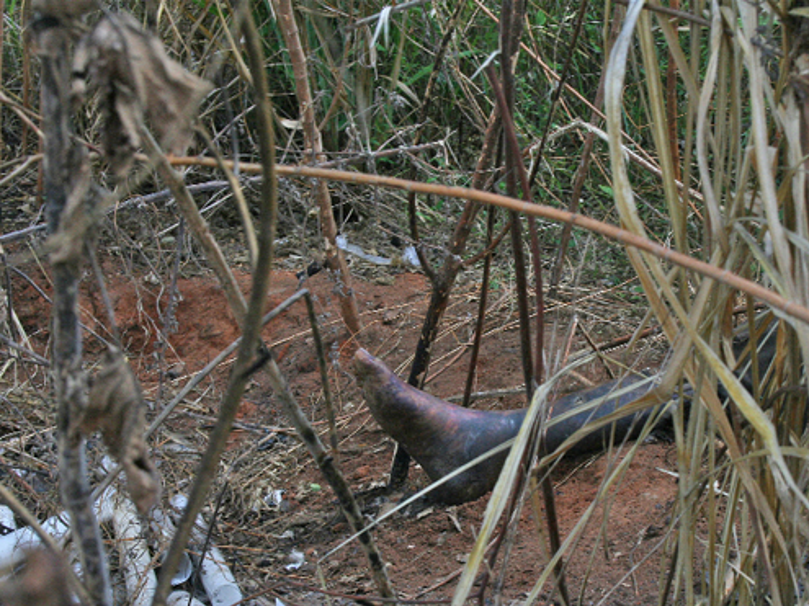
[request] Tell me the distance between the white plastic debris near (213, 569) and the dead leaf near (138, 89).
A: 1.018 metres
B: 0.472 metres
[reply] A
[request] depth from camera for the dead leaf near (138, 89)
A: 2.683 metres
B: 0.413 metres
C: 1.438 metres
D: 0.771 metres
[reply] D
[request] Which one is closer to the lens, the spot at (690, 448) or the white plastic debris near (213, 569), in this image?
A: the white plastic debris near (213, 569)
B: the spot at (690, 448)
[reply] B
